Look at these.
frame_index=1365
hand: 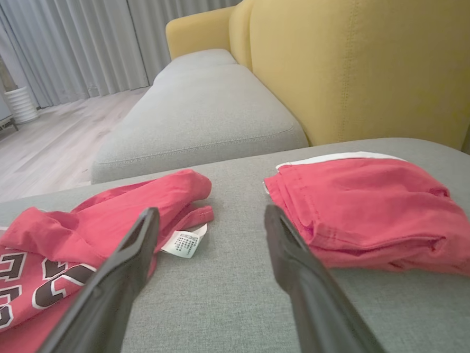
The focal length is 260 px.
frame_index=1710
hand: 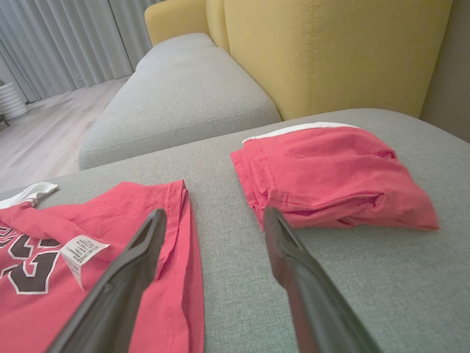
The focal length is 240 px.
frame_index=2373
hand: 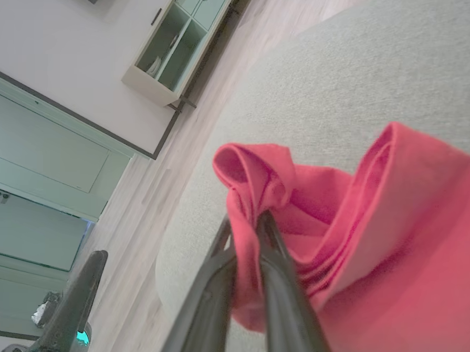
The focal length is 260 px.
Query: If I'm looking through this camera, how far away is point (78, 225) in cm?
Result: 263.1
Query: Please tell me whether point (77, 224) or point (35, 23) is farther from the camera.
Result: point (77, 224)
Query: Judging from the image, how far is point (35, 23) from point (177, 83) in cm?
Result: 96.7
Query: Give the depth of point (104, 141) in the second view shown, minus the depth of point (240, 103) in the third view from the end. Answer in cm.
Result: -17.5
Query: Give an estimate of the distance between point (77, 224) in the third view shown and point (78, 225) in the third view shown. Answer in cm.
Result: 1.1
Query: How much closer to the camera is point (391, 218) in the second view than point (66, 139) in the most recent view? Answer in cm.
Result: 228.4
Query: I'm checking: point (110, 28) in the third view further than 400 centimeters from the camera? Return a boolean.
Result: false
